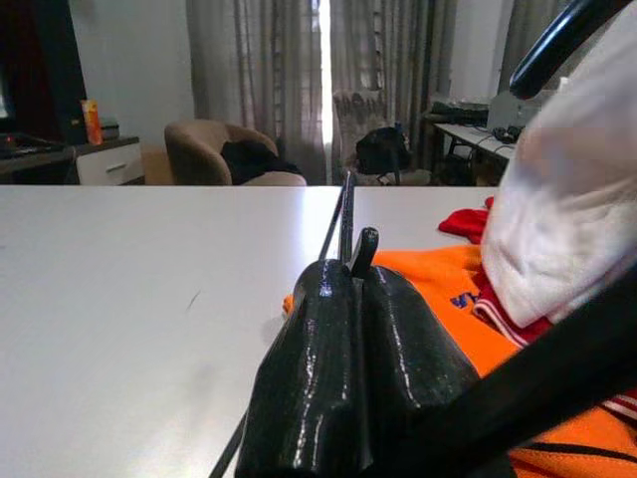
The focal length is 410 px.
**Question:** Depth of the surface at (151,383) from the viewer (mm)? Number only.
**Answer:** 251

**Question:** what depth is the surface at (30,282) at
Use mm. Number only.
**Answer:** 376

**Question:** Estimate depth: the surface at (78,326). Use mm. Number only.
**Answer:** 309

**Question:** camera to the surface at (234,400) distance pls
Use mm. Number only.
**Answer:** 238

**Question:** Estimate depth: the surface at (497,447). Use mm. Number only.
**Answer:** 61

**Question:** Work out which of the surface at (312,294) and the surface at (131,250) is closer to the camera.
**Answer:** surface at (312,294)

